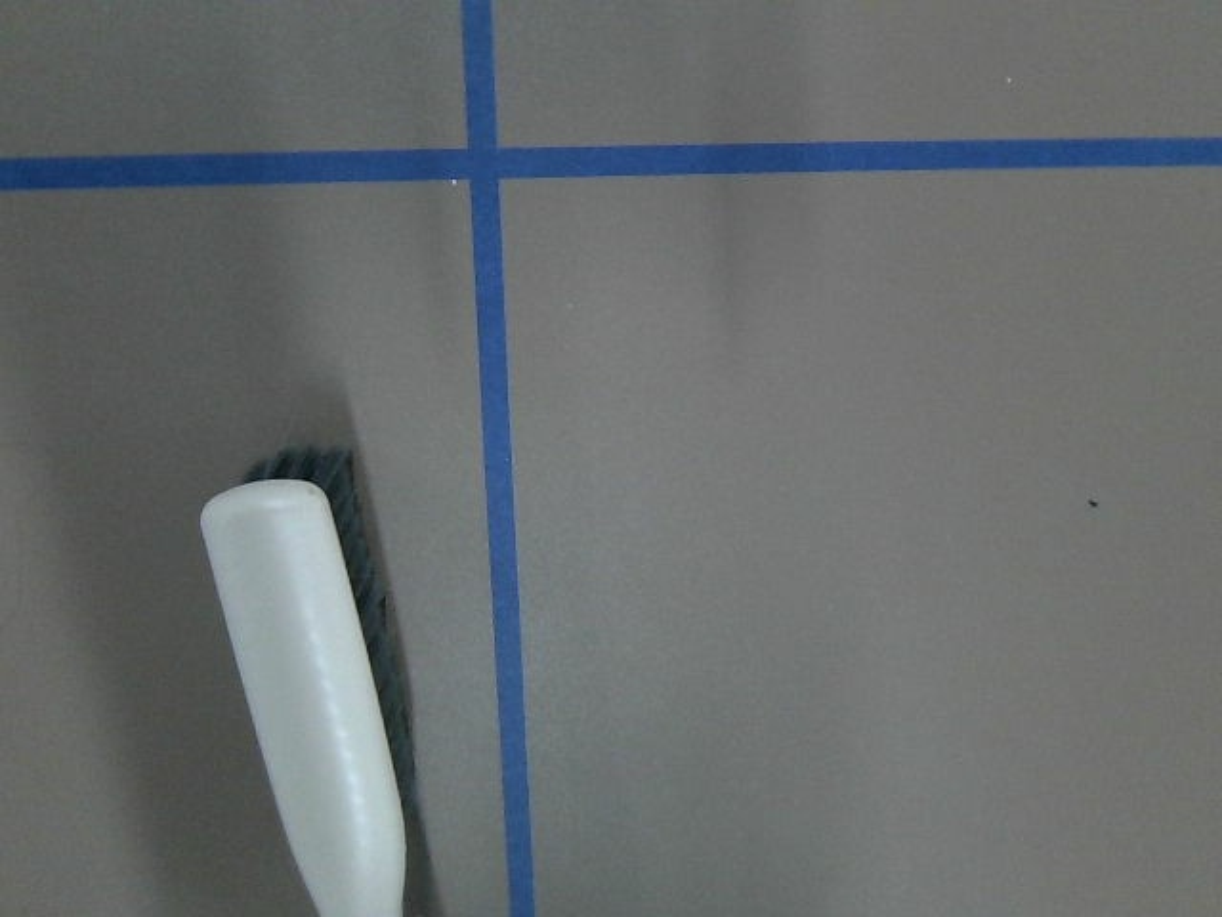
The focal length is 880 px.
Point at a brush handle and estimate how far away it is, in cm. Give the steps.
Location: (270, 530)
Edge pixels: (253, 717), (373, 687)
Apparent size = sqrt((373 - 253)^2 + (717 - 687)^2) = 124 px
Physical size: about 3.7 cm
Distance = focal length * physical size / apparent size = 880 * 3.7 / 124 = 26.3 cm
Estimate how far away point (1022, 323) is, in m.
0.336
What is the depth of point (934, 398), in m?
0.338
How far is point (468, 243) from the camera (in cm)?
30.8
